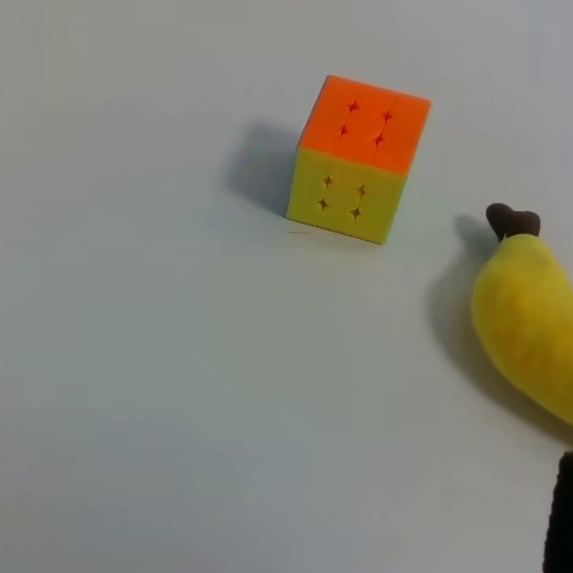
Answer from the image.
- gripper advance to level with the cube @ (359,159): 0.30 m
- required lateral move for the cube @ (359,159): Right
